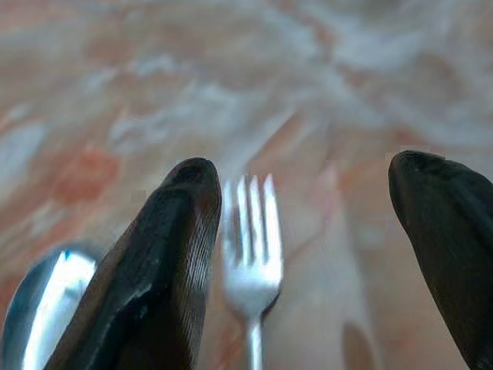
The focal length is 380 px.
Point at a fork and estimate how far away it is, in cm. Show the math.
Pixel: (250, 247)
Edge pixels: (223, 273), (283, 271)
Size in pixels = √((283 − 223)² + (273 − 271)²) = 60 px
Actual size ≈ 2.3 cm
Distance from the camera = focal length × actual size / size in pixels = 380 × 2.3 / 60 = 14.6 cm
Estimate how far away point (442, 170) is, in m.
0.083
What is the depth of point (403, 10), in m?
0.320
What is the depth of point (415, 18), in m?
0.309
